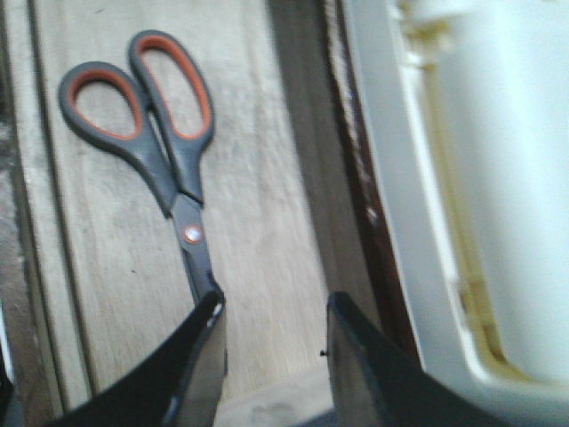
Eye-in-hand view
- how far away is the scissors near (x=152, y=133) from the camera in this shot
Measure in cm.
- 23.3 cm
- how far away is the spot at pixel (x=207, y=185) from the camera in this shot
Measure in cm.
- 24.3 cm
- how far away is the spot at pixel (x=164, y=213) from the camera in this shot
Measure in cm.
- 23.1 cm
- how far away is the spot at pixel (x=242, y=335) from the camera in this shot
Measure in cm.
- 24.2 cm
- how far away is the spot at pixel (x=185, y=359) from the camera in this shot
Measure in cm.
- 8.1 cm
